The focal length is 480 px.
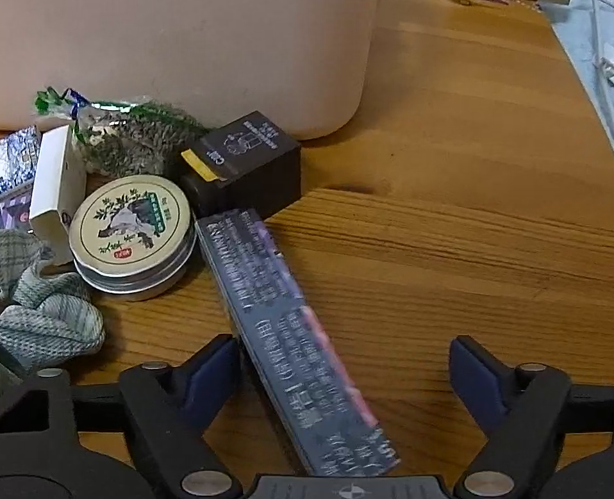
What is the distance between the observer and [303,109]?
8.44 inches

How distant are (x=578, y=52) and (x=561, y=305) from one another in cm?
37.5

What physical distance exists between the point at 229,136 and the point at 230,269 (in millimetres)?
64

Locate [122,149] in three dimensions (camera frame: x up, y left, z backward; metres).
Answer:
(0.043, 0.081, -0.194)

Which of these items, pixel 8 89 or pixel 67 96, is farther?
pixel 8 89

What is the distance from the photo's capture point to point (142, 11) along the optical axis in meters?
0.171

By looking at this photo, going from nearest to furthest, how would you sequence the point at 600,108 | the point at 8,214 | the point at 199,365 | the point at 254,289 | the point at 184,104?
1. the point at 199,365
2. the point at 254,289
3. the point at 8,214
4. the point at 184,104
5. the point at 600,108

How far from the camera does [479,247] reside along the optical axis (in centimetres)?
20.2

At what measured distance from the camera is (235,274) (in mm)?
164

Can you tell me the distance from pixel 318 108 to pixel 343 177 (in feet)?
0.115

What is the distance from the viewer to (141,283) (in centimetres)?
17.4

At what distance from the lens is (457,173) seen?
23.1 centimetres

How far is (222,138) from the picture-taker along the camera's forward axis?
7.72 inches

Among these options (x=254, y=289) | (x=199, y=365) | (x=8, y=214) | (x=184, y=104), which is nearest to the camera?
(x=199, y=365)

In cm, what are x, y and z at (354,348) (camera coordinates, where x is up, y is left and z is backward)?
(-3.6, -1.7, -17.2)

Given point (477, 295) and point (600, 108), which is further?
point (600, 108)

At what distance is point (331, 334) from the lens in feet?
0.576

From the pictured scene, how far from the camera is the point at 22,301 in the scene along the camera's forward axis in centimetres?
15.2

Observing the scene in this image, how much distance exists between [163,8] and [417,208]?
0.143 m

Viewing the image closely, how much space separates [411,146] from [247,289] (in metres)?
0.130

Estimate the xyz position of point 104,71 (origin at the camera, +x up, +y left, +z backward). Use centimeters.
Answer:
(8.2, 9.6, -19.9)

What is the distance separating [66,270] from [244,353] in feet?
0.299

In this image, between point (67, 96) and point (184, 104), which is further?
point (184, 104)
